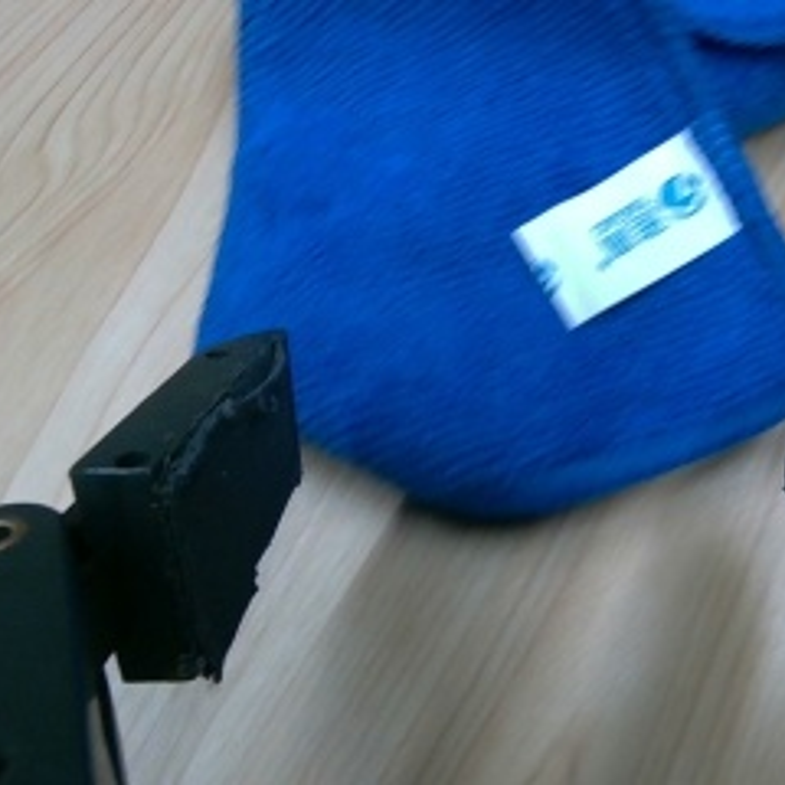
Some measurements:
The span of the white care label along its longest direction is 36 mm.
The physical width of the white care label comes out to 21 mm.
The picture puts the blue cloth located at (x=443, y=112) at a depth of 140 mm.
